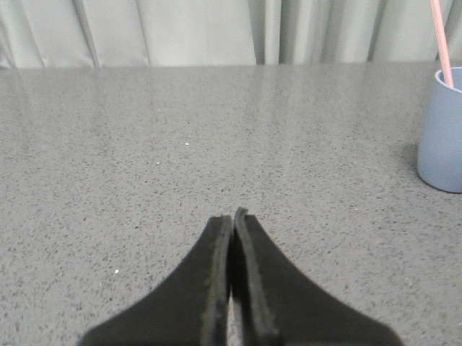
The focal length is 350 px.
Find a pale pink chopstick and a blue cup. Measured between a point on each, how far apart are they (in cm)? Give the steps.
Pale pink chopstick: at (437, 17), depth ≈ 32.1 cm
Blue cup: at (440, 147), depth ≈ 32.9 cm
Gap across the image ≈ 11.7 cm
Depth gap = 32.9 - 32.1 = 0.8 cm
Total distance = √(gap across the image² + depth gap²) = √(11.7² + 0.8²) = 11.7 cm
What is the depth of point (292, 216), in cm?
31.9
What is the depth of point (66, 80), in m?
0.585
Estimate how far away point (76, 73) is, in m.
0.609
